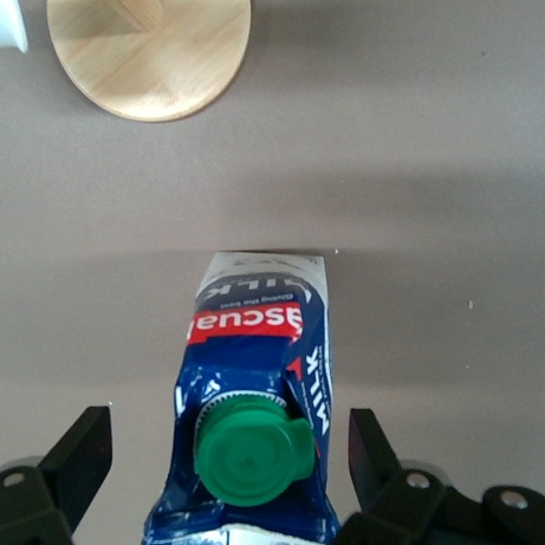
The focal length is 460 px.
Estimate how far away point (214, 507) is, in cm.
13.8
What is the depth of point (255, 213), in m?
0.312
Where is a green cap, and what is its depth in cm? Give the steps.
Pixel: (252, 449)
Edges: (201, 480), (293, 420)
Size in pixels = sqrt((293 - 201)^2 + (480 - 420)^2) = 110 px
Real size: about 3.1 cm
Depth = focal length * real size / size in pixels = 460 * 3.1 / 110 = 13.0 cm
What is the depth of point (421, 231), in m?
0.309
